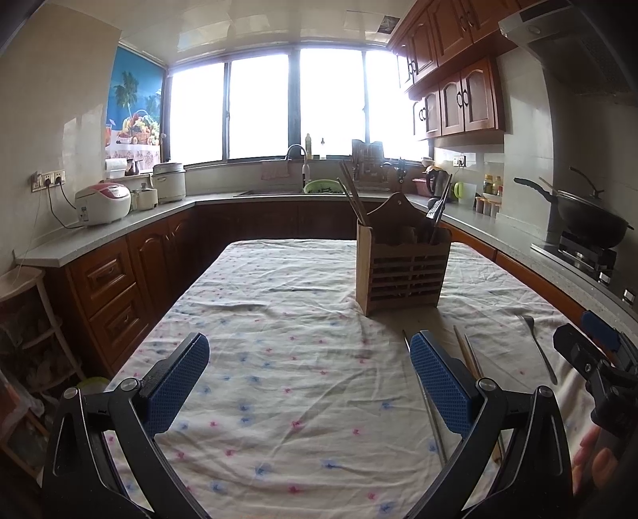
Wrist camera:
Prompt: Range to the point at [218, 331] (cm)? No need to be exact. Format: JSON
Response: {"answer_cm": 34}

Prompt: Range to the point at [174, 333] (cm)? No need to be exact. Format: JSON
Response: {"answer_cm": 32}

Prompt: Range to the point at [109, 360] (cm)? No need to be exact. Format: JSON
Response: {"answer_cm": 72}

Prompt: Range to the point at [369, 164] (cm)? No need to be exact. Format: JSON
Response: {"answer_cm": 179}

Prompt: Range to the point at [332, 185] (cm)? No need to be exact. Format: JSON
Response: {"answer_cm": 180}

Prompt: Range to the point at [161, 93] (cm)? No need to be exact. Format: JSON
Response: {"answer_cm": 176}

